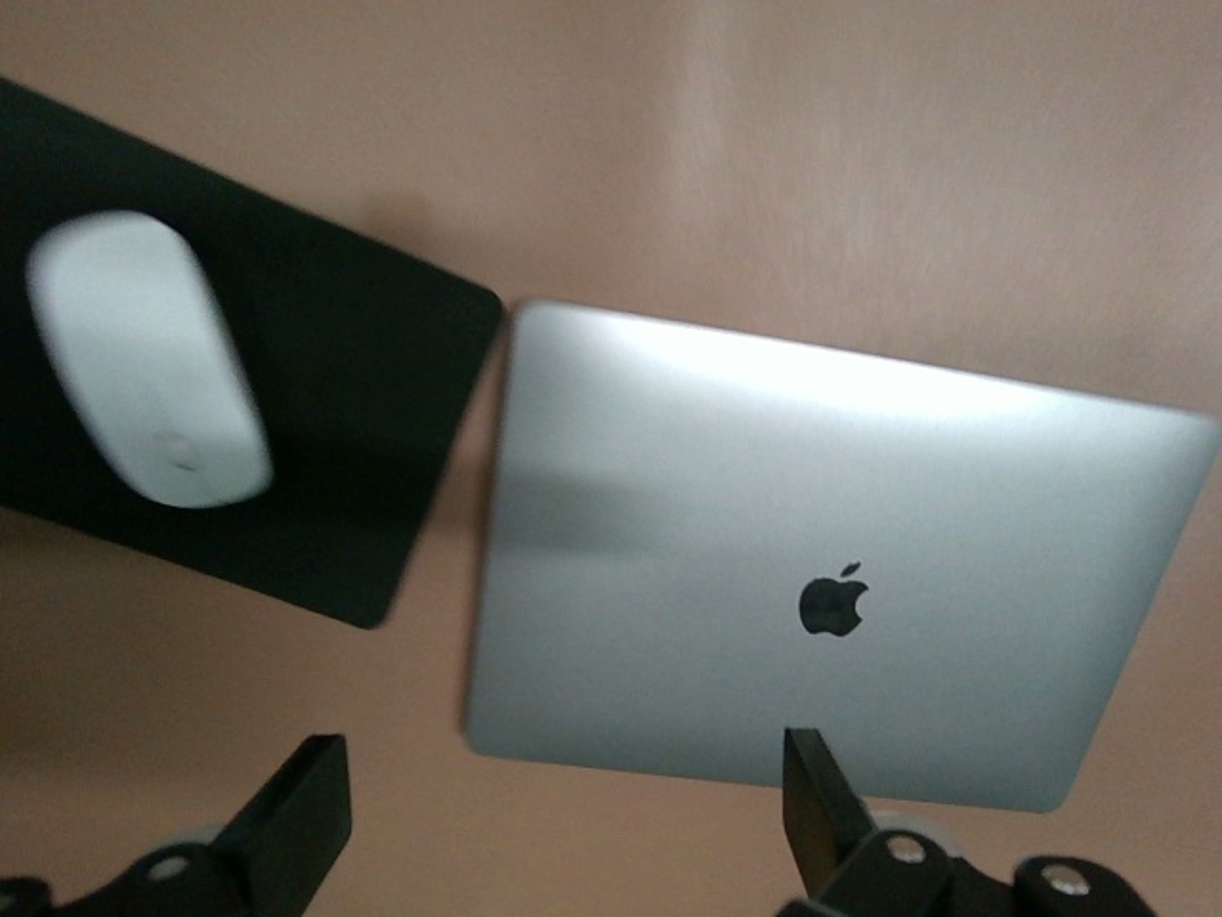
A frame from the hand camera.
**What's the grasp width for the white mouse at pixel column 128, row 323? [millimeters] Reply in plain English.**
The width of the white mouse at pixel column 128, row 323 is 62 mm.

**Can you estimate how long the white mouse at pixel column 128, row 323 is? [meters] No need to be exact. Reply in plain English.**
From one end to the other, the white mouse at pixel column 128, row 323 is roughly 0.11 m.

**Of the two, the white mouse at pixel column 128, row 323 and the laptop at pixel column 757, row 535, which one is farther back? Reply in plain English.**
Ranking the white mouse at pixel column 128, row 323 and the laptop at pixel column 757, row 535 by depth, the farther comes out as the laptop.

